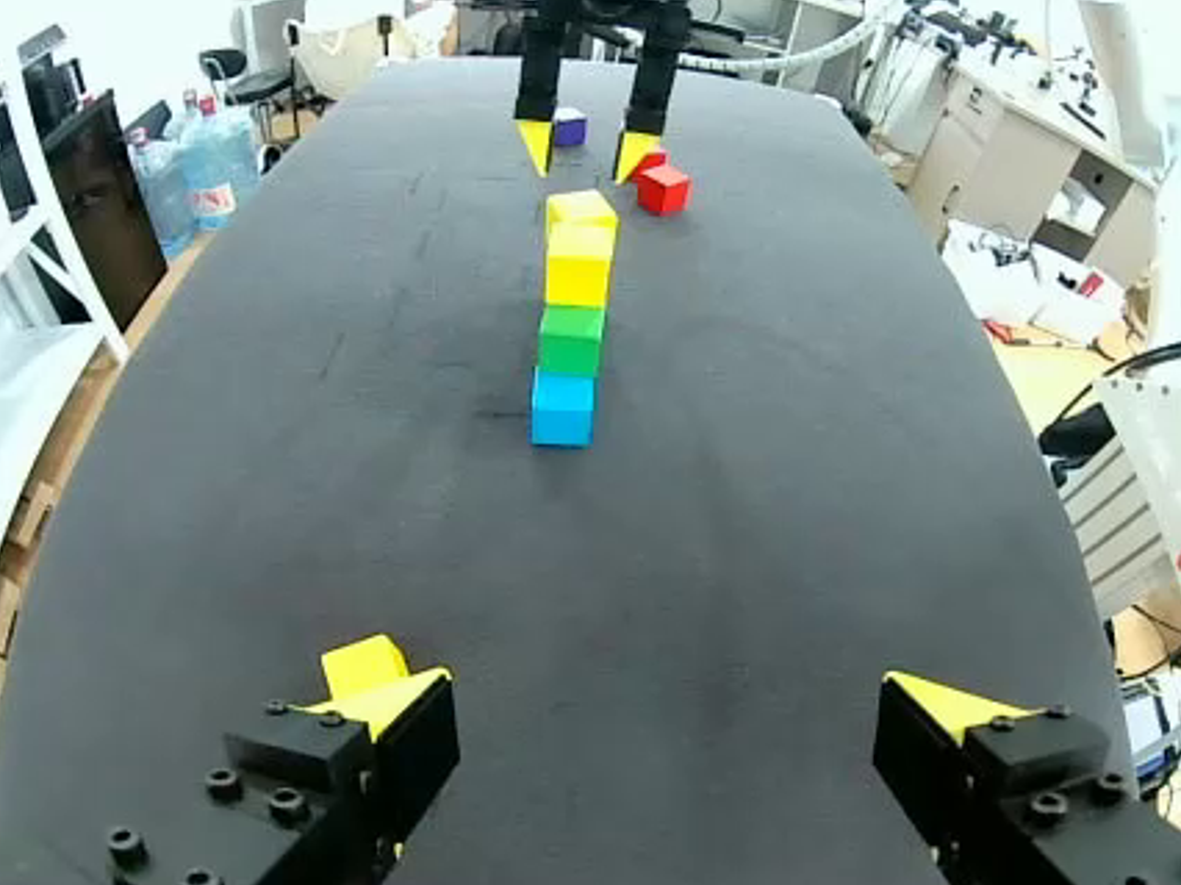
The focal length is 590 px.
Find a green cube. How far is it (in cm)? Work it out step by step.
Position in the image: (572, 331)
Edges: (567, 371), (574, 305)
Apparent size = sqrt((574 - 567)**2 + (371 - 305)**2) = 66 px
Actual size ~ 3.3 cm
Depth = focal length * actual size / apparent size = 590 * 3.3 / 66 = 29.5 cm
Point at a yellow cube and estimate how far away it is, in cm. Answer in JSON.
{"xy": [572, 206], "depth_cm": 29.2}
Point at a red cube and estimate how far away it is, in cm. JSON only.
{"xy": [666, 190], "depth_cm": 43.8}
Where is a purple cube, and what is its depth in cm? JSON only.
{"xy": [572, 129], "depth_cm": 49.8}
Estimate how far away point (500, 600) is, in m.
0.258
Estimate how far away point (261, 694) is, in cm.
20.6
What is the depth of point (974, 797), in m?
0.064
